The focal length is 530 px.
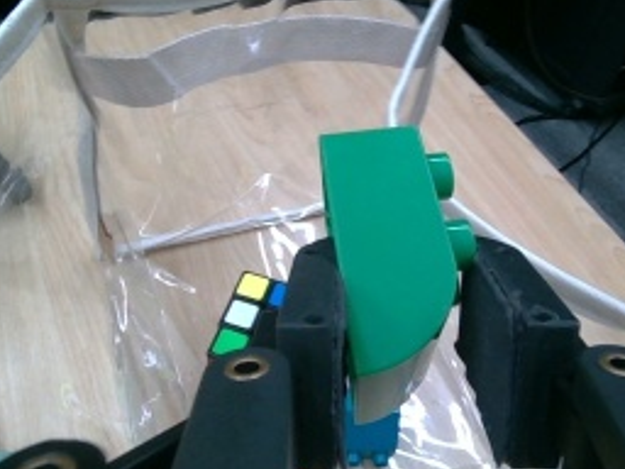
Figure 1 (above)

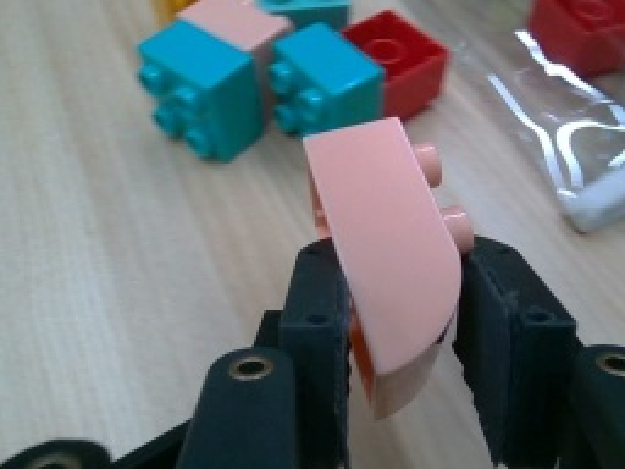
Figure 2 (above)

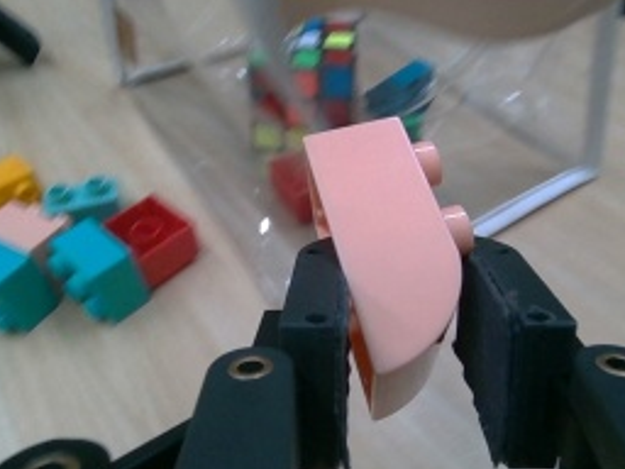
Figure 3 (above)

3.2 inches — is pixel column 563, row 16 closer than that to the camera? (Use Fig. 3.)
no
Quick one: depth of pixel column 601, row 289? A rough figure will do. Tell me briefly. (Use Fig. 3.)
About 9 inches.
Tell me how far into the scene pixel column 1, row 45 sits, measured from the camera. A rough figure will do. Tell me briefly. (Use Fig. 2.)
9 inches.
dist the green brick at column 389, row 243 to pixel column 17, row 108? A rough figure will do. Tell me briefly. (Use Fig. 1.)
Roughly 17 inches.
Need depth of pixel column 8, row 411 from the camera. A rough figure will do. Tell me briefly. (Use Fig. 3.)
Looks like 8 inches.
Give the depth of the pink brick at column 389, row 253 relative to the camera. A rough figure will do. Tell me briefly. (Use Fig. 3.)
Roughly 4 inches.
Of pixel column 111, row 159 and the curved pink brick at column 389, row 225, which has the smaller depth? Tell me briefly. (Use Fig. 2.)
The curved pink brick at column 389, row 225 is in front.
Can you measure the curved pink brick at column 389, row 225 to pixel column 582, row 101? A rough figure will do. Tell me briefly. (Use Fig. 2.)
Roughly 6 inches.
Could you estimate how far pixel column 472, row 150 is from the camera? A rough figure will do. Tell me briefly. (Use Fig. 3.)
12 inches from the camera.
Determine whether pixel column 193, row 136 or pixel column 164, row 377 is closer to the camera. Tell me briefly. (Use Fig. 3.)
Pretty sure it's pixel column 164, row 377.
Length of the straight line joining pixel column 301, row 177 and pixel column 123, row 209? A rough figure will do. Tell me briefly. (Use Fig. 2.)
It comes to 2 inches.
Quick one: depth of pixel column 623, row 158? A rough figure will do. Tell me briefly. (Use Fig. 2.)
The camera is 7 inches from pixel column 623, row 158.
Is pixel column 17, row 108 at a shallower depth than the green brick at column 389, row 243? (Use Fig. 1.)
no
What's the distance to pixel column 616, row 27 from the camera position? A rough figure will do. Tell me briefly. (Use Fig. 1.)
I'd estimate 55 inches.
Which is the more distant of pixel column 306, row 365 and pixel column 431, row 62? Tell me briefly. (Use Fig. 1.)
Pixel column 431, row 62 is deeper.
